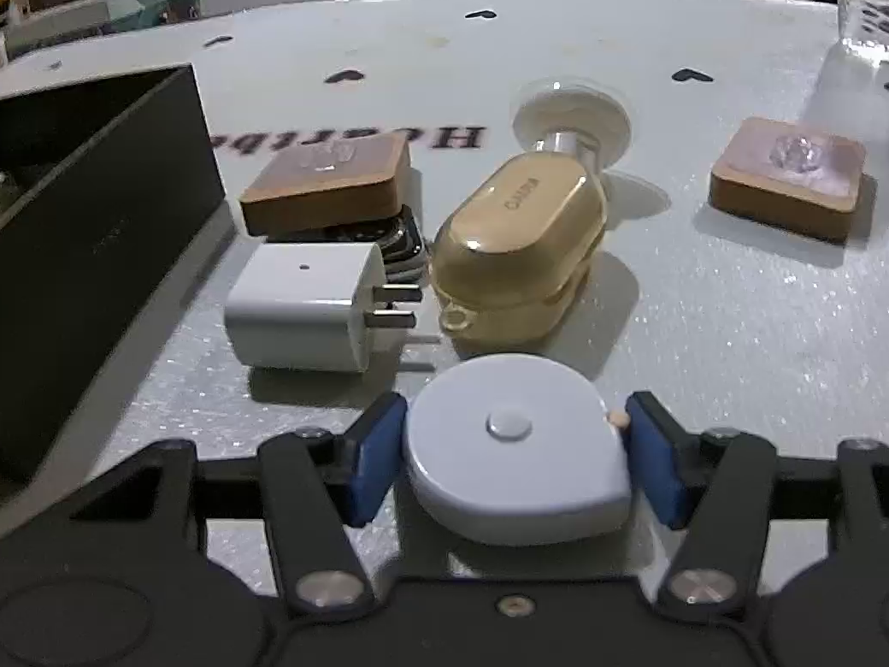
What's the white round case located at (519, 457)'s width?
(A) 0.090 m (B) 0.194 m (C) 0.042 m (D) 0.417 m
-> C
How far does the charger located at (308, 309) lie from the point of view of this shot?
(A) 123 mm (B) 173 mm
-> B
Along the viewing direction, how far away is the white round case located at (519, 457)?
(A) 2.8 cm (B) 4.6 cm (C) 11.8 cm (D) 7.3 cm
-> C
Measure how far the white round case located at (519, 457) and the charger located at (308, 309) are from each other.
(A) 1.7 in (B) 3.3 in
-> B
